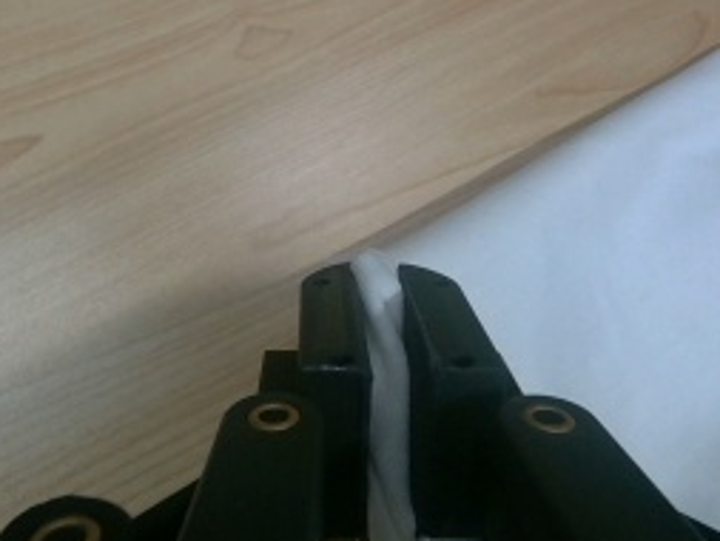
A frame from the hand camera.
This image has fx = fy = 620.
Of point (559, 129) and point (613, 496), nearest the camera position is point (613, 496).
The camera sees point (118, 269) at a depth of 15.3 centimetres.
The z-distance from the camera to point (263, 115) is 18.2 centimetres.
